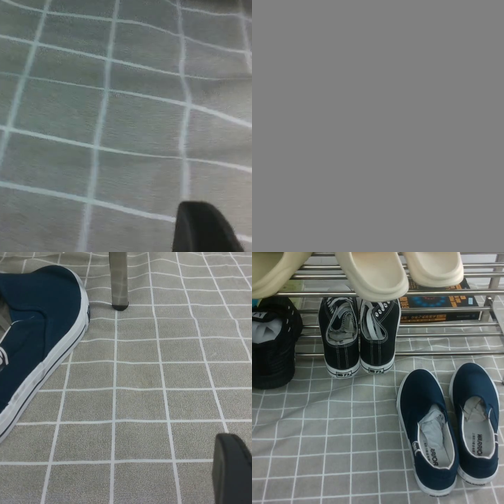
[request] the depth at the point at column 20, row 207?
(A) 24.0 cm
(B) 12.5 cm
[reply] (A)
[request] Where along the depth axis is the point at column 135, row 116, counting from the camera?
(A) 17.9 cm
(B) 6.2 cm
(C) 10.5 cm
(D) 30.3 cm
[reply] (D)
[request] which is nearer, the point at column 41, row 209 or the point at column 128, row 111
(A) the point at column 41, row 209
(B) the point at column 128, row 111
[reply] (A)
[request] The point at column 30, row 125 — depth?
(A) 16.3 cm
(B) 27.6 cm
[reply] (B)
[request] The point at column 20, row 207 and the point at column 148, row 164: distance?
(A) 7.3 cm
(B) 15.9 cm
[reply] (A)
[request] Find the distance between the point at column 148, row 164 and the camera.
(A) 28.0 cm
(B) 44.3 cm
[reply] (A)
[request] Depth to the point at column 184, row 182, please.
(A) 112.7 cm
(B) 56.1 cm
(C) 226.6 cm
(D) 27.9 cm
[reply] (D)
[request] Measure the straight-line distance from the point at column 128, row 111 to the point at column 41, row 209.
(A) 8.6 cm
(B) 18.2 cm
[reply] (A)
